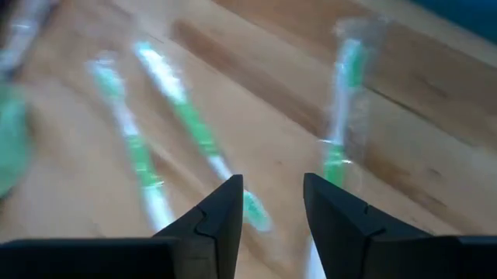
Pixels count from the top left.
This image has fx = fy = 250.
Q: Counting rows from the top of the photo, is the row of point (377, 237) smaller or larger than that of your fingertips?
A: The row number is larger for point (377, 237).
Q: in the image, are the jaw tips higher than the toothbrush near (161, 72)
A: No.
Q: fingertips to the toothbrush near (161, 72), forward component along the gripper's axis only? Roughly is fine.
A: Approximately 13 centimeters.
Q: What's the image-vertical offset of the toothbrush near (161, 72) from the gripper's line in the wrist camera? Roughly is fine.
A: I'd say 3 centimeters up.
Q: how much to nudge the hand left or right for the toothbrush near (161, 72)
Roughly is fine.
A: Should be 9 centimeters left.
